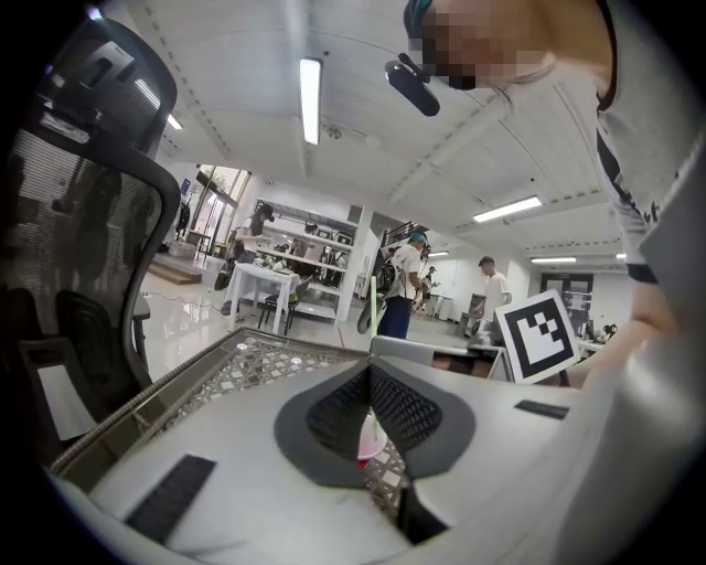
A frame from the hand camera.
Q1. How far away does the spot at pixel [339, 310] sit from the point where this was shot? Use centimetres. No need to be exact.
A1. 273 cm

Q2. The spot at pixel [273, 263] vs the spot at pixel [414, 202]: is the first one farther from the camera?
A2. no

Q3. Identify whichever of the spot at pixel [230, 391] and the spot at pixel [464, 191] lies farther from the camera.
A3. the spot at pixel [464, 191]

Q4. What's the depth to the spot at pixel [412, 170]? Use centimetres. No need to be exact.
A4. 223 cm

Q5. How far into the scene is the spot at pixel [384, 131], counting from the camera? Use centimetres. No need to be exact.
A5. 161 cm

